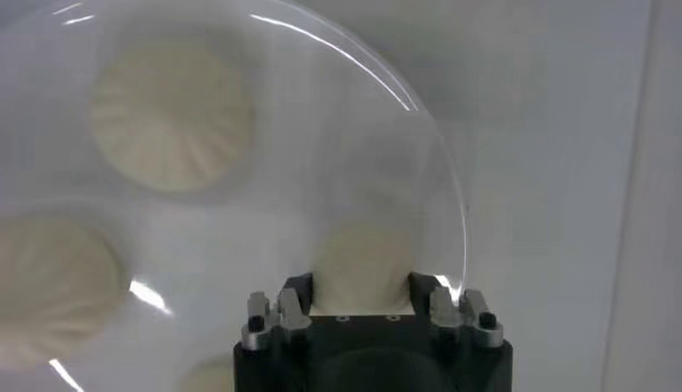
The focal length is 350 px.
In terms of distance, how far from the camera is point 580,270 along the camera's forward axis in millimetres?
286

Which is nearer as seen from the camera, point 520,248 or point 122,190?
point 122,190

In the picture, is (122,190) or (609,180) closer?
(122,190)

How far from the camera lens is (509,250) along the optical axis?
0.881ft

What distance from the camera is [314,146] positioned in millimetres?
253

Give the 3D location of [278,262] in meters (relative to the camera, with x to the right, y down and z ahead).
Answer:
(-0.047, 0.044, 0.256)

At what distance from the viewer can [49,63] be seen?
0.740ft

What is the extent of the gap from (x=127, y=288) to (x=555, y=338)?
0.335 metres

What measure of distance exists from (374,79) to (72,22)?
0.660 feet

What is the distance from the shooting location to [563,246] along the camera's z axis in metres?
0.280

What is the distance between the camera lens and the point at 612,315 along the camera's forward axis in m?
0.297

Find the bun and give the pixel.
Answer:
[362,266]

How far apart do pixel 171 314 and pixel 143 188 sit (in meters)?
0.092

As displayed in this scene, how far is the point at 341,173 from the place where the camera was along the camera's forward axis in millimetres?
255

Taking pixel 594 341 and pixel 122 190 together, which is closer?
pixel 122 190

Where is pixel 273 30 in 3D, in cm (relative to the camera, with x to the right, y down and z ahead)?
(-4.8, -11.9, 24.1)

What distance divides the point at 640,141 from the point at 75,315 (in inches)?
17.50

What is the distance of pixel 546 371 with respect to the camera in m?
0.289
